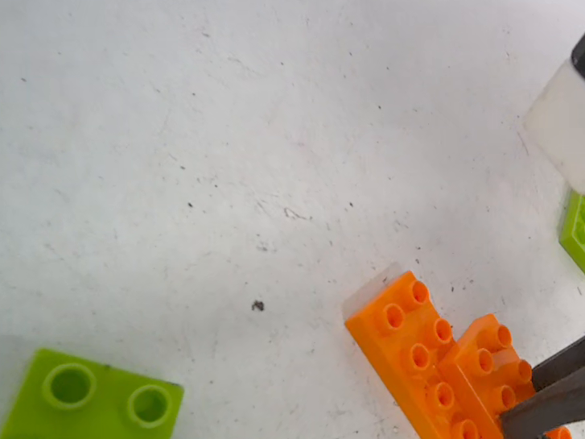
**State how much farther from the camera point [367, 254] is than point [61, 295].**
53 millimetres

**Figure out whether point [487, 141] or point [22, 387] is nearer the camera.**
Point [22, 387]

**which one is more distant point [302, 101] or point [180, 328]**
Point [302, 101]

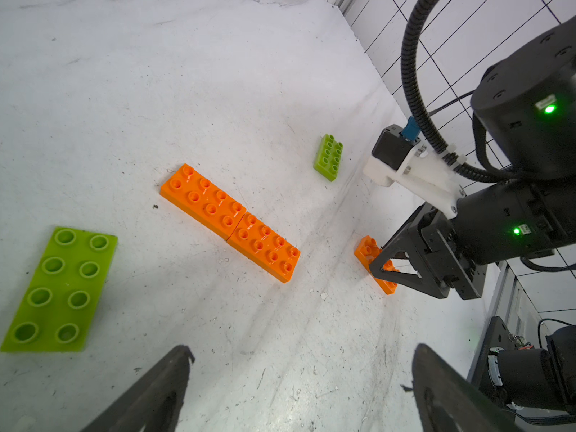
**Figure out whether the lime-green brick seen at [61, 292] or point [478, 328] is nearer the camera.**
The lime-green brick seen at [61, 292]

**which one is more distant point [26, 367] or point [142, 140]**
Point [142, 140]

